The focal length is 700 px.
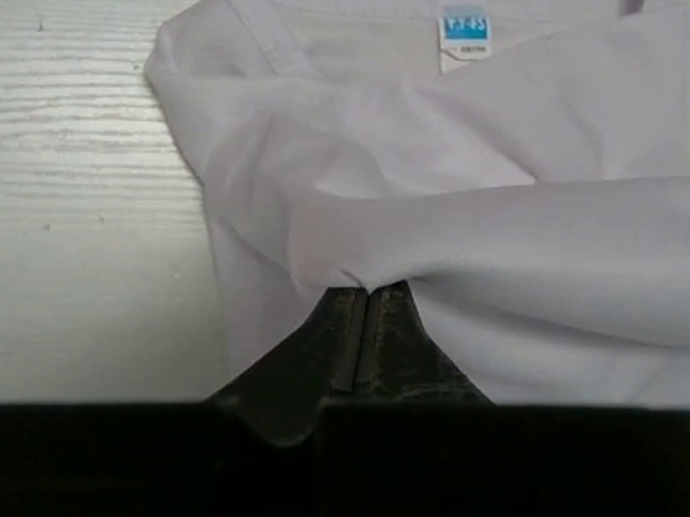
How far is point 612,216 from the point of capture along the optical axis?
0.19 meters

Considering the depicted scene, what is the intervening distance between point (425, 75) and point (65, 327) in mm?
177

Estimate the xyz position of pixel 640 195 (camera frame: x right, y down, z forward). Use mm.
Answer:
(85, -18, 195)

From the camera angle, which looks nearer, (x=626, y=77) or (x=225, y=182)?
(x=225, y=182)

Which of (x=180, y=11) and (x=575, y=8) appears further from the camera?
(x=575, y=8)

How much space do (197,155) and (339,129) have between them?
57mm

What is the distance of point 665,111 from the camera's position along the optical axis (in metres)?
0.34

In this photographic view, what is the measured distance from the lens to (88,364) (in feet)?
0.89

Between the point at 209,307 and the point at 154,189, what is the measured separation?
51 mm

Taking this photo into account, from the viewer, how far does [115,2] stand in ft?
0.87

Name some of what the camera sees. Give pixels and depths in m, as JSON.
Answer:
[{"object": "cloth", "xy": [555, 259], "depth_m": 0.178}]

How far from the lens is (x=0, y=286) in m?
0.26

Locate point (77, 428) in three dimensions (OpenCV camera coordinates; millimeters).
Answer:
(-13, 8, 36)

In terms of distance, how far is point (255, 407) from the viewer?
0.08 meters

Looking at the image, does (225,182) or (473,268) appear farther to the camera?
(225,182)

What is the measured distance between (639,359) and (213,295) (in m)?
0.16

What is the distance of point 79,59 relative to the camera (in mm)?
264

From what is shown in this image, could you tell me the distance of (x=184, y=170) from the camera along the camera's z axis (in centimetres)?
27.7
